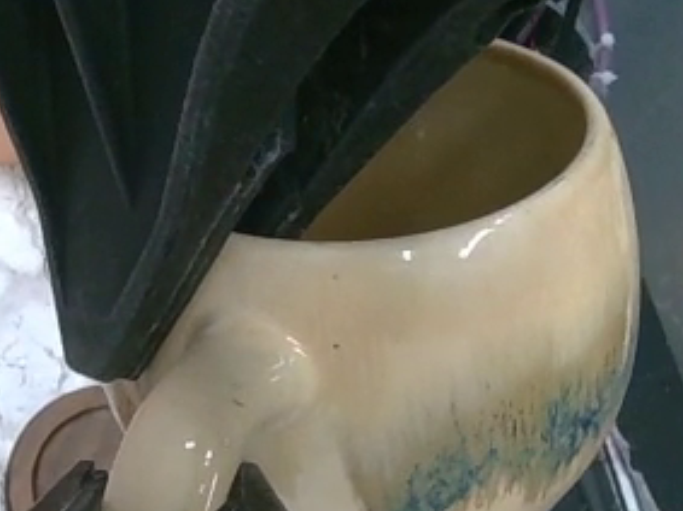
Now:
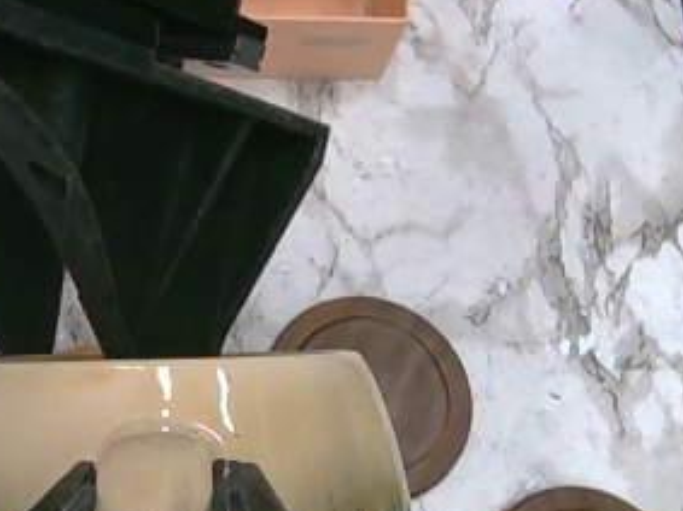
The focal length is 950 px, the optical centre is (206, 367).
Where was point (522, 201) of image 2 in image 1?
hidden
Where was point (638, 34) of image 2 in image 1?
hidden
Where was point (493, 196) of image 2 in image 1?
hidden
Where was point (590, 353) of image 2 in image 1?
hidden
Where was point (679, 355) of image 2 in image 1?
hidden
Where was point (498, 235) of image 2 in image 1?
hidden
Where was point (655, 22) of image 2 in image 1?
hidden
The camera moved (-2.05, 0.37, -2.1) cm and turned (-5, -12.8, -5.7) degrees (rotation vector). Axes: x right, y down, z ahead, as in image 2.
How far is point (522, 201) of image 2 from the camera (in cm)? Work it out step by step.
Same point in image 1: hidden, so can't triangulate
Depth ≈ 44.2 cm
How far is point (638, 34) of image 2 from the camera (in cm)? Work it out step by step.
Same point in image 1: hidden, so can't triangulate
Depth ≈ 48.5 cm
